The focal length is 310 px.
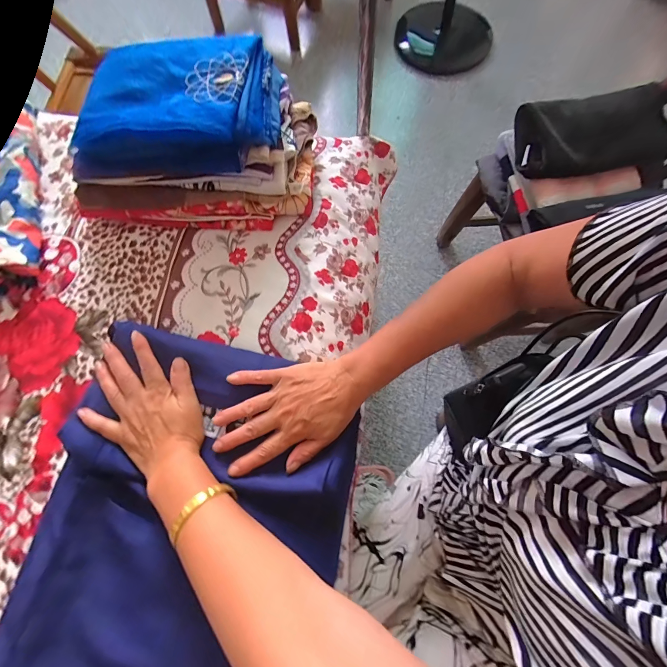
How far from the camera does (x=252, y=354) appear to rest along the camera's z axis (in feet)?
1.209

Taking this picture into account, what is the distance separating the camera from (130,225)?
1.420ft

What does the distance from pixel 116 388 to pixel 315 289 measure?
0.816ft

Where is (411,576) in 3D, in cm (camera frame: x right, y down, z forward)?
(9.7, 30.0, 38.7)

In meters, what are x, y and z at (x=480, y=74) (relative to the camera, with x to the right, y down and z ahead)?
(0.499, -0.880, 1.066)

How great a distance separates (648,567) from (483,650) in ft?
1.056

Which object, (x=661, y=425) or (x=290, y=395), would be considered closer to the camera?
(x=661, y=425)

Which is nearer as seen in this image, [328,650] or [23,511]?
[328,650]

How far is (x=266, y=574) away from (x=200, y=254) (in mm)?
365

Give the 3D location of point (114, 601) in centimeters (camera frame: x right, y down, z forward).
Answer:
(-21.5, 26.3, 30.7)

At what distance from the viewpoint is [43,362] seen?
0.388 meters

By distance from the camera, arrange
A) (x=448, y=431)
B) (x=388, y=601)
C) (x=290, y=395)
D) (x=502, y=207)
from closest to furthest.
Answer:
(x=290, y=395)
(x=388, y=601)
(x=448, y=431)
(x=502, y=207)

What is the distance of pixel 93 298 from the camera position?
409 millimetres

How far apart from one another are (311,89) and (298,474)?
1.367m

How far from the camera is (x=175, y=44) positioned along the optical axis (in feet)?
1.229

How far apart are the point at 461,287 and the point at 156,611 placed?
43.2 centimetres

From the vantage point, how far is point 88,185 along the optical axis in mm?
386

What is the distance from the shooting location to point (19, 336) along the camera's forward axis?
399mm

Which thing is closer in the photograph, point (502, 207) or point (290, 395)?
point (290, 395)

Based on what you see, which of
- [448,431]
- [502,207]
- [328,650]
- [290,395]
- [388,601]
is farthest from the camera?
[502,207]

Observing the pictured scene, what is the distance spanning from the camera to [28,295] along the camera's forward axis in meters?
0.417

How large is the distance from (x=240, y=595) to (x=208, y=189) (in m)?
0.412

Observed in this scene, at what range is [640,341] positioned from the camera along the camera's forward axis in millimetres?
204
